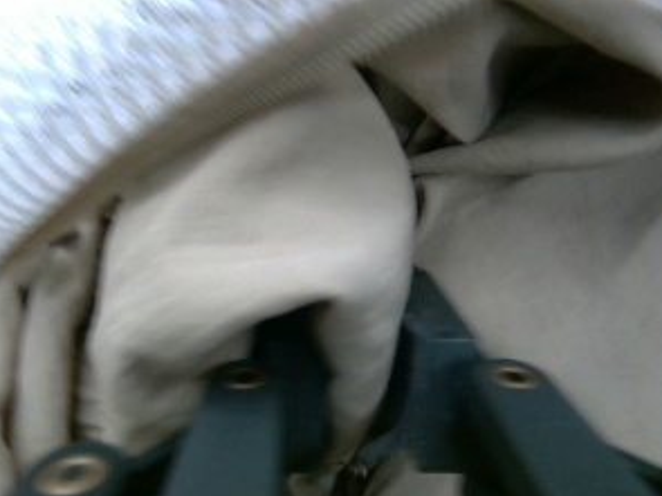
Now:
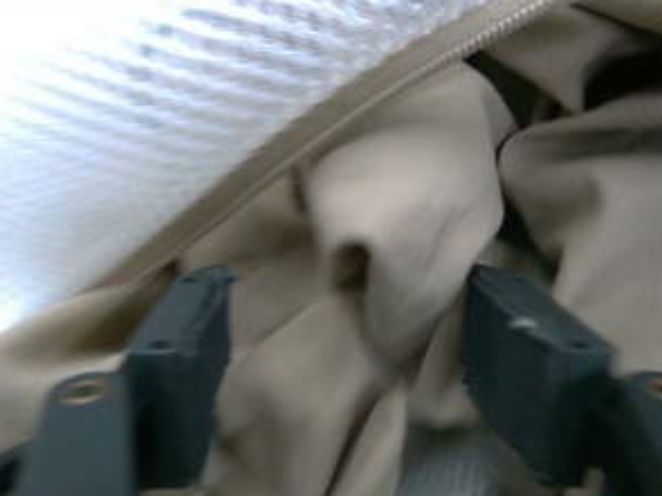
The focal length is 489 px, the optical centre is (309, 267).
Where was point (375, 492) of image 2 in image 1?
out of view
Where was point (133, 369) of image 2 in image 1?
on the gripper
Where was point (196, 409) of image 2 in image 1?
on the gripper
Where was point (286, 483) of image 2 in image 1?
out of view
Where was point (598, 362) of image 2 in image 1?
on the gripper
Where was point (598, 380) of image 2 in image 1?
on the gripper
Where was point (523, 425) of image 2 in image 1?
on the gripper
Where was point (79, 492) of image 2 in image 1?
on the gripper
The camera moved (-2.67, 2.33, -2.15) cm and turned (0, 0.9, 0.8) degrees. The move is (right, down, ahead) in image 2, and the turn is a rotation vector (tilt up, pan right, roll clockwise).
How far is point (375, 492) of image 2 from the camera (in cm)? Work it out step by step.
Match in image 1: out of view, so can't triangulate
Estimated depth ≈ 9.0 cm
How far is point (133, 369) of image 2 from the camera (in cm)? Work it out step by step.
Match in image 1: it moves with the camera, so can't triangulate
Estimated depth ≈ 7.0 cm
